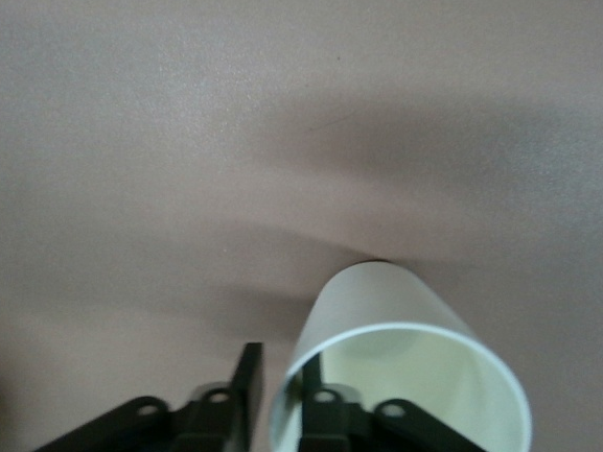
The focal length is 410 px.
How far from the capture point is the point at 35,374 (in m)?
0.226

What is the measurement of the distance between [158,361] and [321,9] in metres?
0.191

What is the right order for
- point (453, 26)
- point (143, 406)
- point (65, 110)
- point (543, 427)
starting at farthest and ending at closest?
point (543, 427), point (65, 110), point (453, 26), point (143, 406)

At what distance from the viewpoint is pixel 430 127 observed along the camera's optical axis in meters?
0.178

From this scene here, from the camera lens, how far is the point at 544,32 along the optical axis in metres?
0.166

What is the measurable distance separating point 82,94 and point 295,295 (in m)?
0.138

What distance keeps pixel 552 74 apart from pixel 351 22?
88 mm

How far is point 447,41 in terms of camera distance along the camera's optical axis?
6.66 inches

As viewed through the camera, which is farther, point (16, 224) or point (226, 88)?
point (16, 224)

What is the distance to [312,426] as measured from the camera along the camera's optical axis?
0.349 feet

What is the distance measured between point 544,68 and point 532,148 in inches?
1.32

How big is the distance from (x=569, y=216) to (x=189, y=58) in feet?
0.608

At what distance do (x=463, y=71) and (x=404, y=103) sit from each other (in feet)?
0.090

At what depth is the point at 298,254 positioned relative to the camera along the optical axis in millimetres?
197

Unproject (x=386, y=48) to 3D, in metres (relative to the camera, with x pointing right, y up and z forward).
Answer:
(0.036, 0.076, 0.172)

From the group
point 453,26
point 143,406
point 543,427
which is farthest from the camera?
point 543,427

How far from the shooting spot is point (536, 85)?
17.1cm

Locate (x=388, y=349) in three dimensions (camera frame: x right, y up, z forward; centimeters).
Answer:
(4.4, -6.2, 20.4)

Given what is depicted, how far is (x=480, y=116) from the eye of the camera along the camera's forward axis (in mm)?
175

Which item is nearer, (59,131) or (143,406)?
(143,406)

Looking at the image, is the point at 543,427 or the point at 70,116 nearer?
the point at 70,116

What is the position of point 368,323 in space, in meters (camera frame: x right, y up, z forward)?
(0.019, -0.028, 0.115)

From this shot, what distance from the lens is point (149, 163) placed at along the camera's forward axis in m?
0.192
